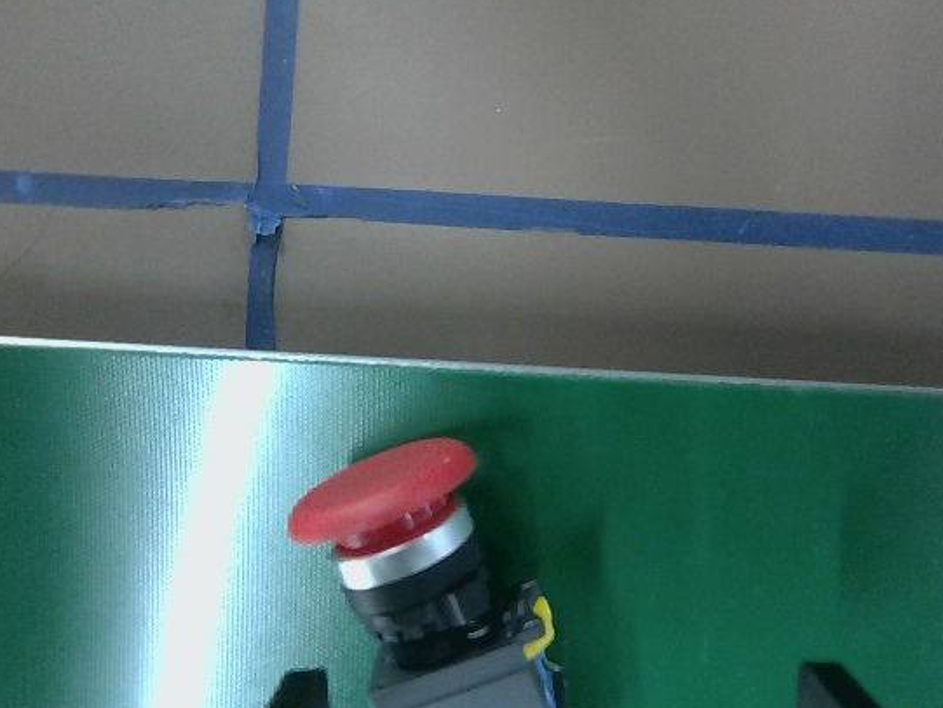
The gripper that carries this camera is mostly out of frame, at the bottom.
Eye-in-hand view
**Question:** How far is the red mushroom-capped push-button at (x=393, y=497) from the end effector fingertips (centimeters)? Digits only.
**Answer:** 4.9

